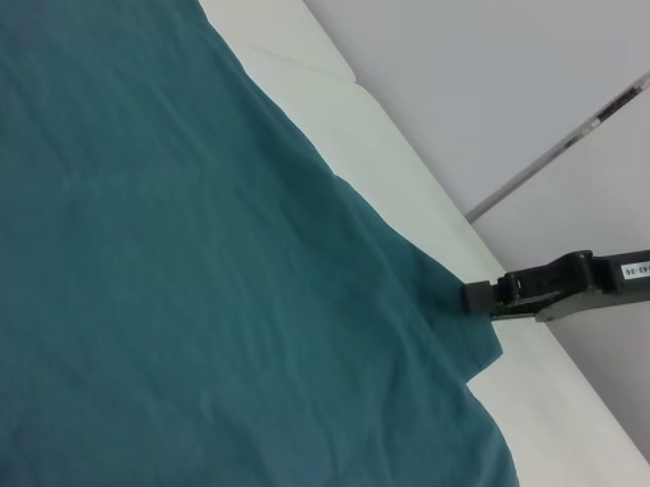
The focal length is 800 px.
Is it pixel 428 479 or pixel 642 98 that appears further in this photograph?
pixel 642 98

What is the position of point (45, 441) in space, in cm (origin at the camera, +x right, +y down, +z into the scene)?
(-8.8, 6.2, 25.2)

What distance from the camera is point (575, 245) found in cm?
79.1

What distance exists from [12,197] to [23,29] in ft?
0.419

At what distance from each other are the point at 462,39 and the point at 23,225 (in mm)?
607

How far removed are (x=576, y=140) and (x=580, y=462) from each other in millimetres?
309

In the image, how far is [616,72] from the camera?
753 mm

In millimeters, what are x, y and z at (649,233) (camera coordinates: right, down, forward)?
(297, -9, 756)

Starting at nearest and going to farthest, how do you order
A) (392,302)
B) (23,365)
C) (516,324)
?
(23,365) < (392,302) < (516,324)

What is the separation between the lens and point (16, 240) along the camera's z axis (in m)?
0.299

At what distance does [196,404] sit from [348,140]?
41.7 centimetres

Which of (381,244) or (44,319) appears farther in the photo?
(381,244)

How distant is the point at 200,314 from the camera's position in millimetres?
360

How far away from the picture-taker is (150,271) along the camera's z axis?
352mm

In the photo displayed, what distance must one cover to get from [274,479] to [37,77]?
217mm

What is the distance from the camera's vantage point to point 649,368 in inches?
30.47

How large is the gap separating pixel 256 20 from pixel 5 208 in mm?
452

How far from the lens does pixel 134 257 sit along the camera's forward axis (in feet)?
1.146

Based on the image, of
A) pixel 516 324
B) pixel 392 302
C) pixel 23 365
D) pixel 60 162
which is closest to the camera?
pixel 23 365

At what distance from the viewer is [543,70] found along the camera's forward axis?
2.574 ft

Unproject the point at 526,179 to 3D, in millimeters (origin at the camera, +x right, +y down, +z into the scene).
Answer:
(198, -64, 804)

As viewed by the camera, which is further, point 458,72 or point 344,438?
point 458,72

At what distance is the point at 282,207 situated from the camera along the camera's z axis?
1.608ft
